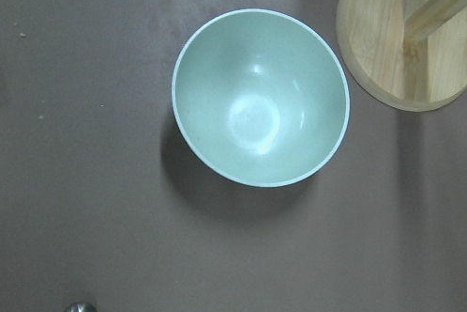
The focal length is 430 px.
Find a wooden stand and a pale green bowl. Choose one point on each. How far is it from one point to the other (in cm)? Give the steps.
Wooden stand: at (412, 37), depth ≈ 39.4 cm
Pale green bowl: at (260, 88), depth ≈ 36.4 cm
Offset across the image ≈ 14.9 cm
Depth offset = 39.4 - 36.4 = 3.0 cm
Straight-line distance = sqrt(offset across the image^2 + depth offset^2) = sqrt(14.9^2 + 3.0^2) = 15.2 cm
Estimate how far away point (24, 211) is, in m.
0.328
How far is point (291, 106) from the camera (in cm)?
36.3
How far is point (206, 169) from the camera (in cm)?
35.9
